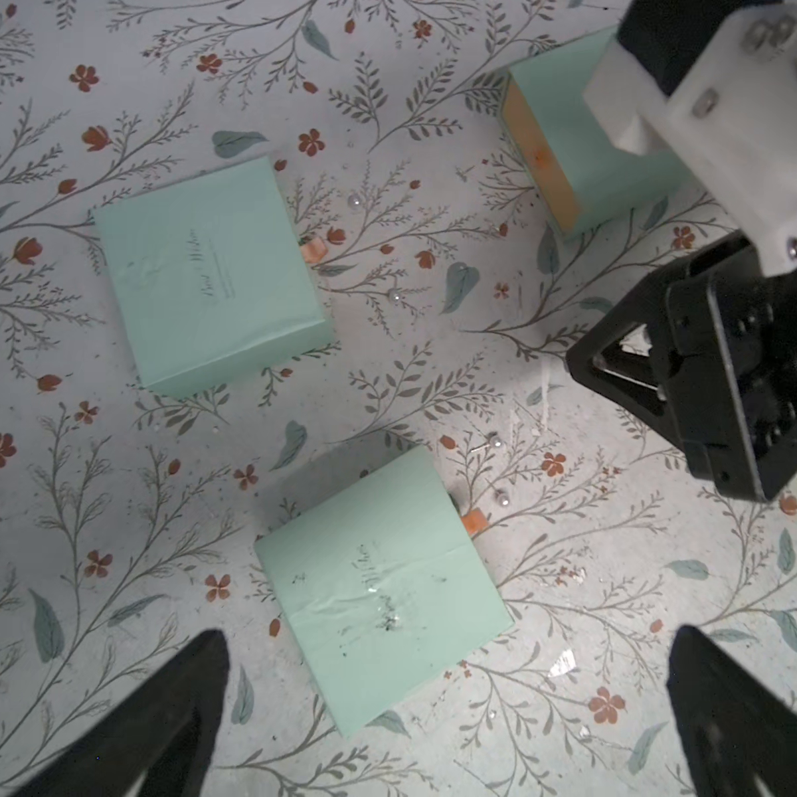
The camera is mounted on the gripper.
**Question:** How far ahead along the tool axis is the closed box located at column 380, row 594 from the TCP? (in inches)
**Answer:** 3.3 in along the approach axis.

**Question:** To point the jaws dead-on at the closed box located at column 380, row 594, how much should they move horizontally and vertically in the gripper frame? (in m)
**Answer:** In the end effector's frame, pointing the fingers straight at the closed box located at column 380, row 594 calls for a shift of 0.030 m to the left and 0.081 m down.

